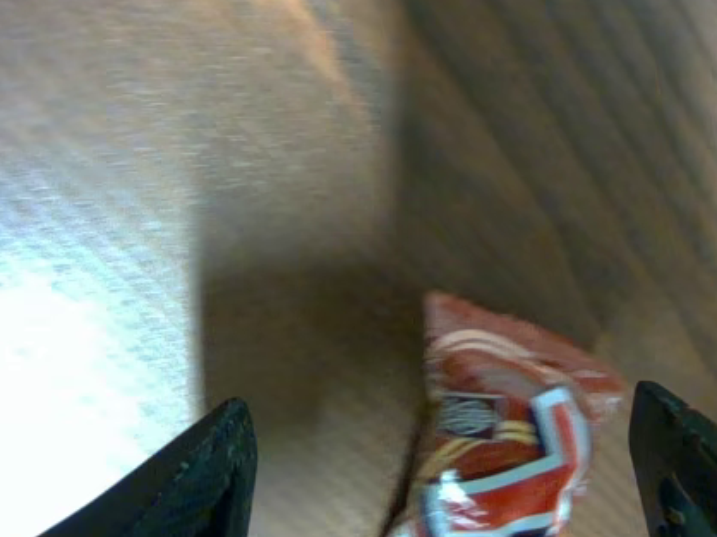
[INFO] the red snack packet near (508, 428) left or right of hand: right
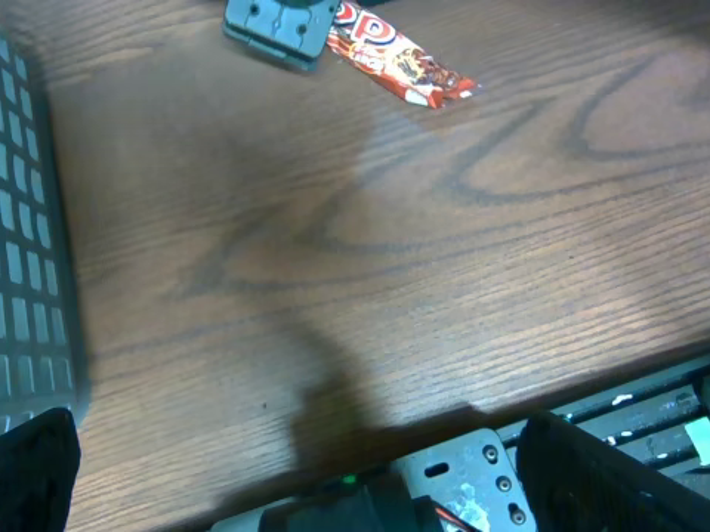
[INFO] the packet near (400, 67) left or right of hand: right
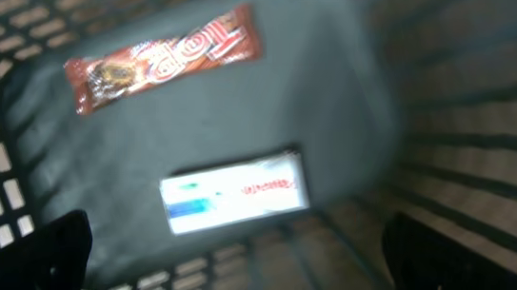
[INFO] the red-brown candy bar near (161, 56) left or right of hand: left
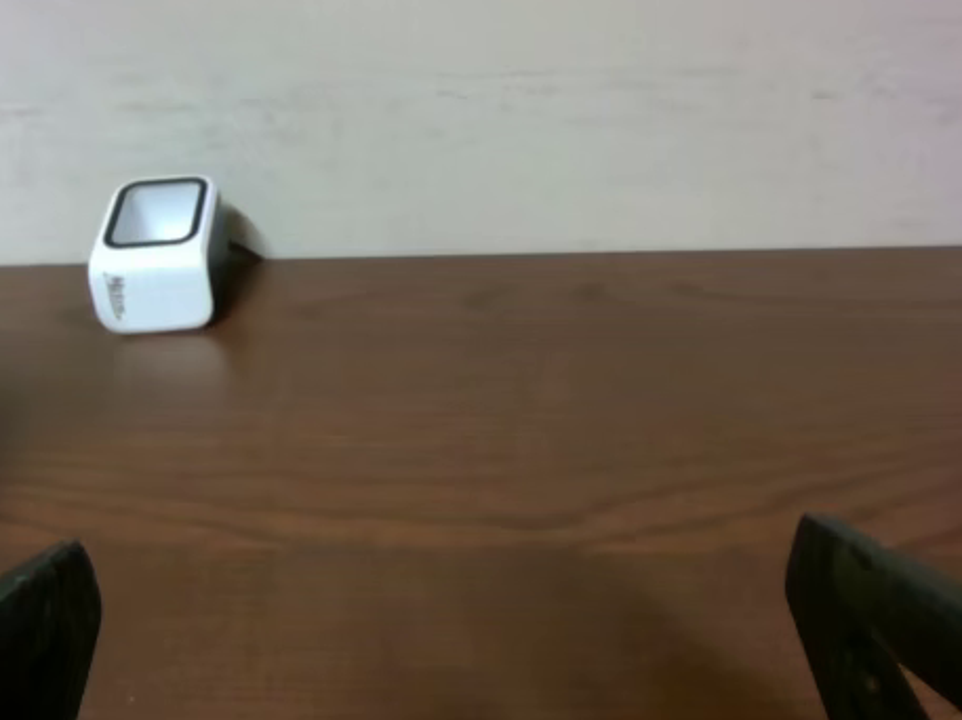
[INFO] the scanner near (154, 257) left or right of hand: left
